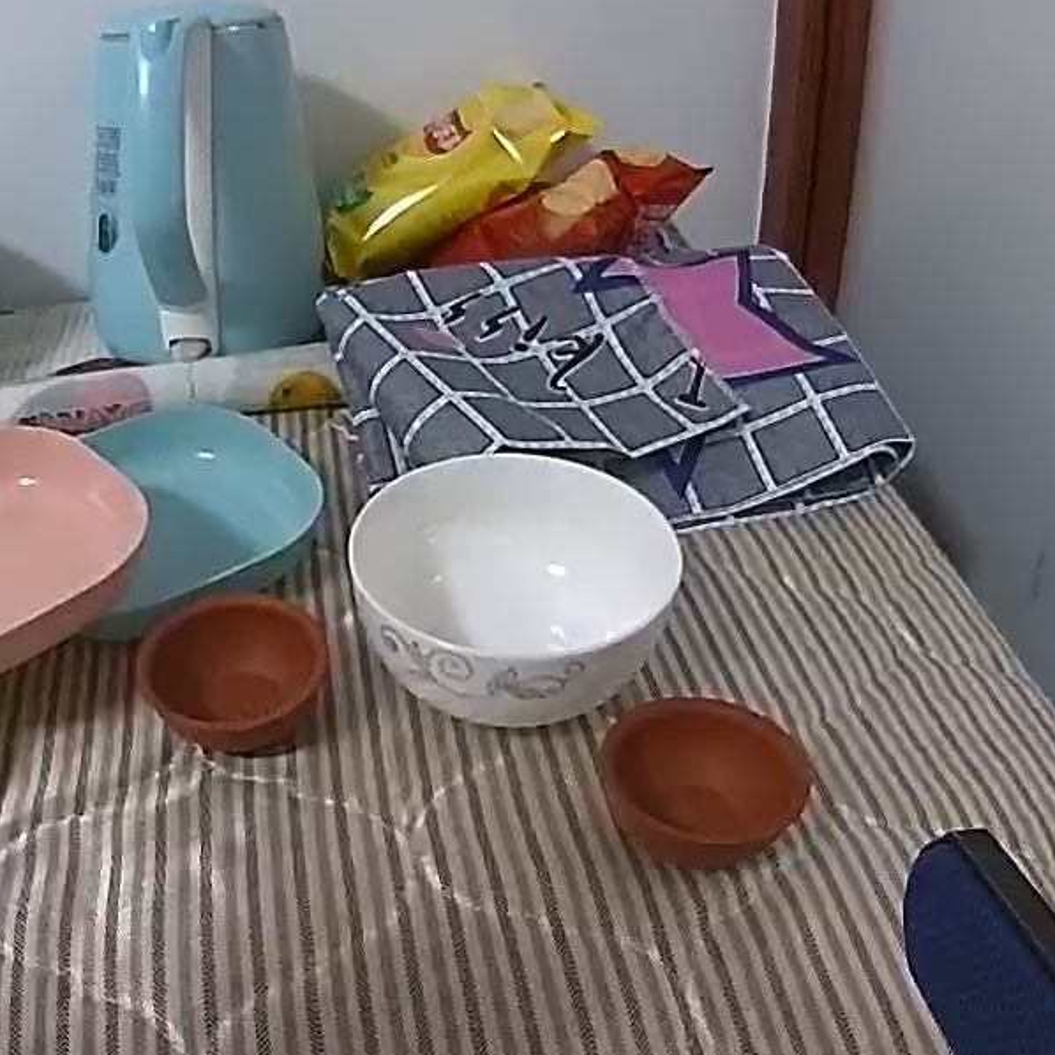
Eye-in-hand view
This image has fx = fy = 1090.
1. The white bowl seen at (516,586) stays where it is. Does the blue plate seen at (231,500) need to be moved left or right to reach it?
right
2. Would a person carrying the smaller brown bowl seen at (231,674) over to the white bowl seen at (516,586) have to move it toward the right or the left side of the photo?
right
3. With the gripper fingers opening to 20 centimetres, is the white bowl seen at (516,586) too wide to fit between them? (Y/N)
N
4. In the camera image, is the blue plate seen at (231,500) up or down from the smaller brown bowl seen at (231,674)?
up
